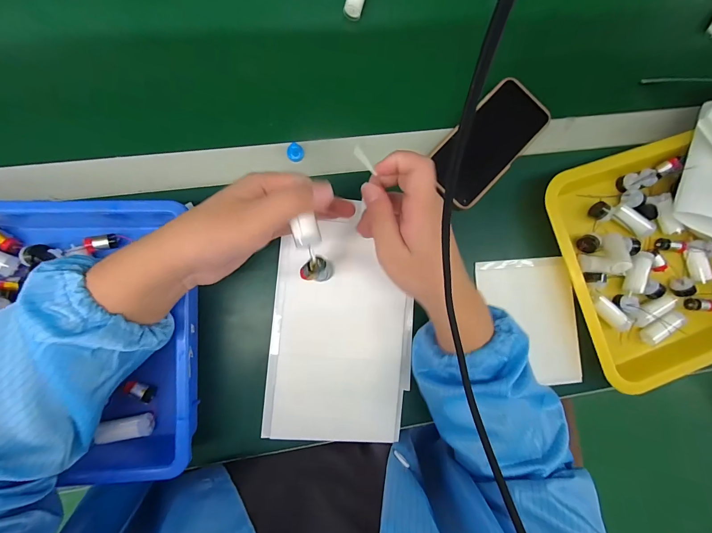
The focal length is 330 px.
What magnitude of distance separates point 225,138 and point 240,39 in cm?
14.2

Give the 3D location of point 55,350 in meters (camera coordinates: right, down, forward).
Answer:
(-0.187, 0.053, 0.208)

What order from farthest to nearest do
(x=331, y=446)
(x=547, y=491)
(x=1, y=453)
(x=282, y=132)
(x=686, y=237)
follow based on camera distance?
(x=282, y=132)
(x=686, y=237)
(x=331, y=446)
(x=547, y=491)
(x=1, y=453)

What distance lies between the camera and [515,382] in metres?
0.300

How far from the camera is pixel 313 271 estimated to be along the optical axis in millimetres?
277

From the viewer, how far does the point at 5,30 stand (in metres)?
0.376

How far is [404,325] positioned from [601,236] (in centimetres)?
26.0

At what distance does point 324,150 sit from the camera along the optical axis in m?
0.384

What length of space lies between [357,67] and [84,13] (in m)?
0.339

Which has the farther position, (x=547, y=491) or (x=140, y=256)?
(x=547, y=491)

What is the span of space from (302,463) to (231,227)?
249mm

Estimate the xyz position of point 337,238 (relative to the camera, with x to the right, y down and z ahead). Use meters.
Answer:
(-0.020, -0.031, 0.367)

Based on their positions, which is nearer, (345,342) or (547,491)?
(547,491)

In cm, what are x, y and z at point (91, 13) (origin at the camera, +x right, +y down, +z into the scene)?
(-32.1, -30.7, 40.6)

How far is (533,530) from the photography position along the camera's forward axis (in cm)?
26.1

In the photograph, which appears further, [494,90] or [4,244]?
[494,90]

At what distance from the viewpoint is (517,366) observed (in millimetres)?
300

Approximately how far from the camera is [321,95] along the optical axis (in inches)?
20.47

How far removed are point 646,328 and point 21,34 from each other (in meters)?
0.804

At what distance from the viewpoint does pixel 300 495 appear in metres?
0.288

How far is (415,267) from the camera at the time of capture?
282 mm

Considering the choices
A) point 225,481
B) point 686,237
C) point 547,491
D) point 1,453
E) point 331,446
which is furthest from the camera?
point 686,237

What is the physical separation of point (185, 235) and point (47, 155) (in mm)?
354
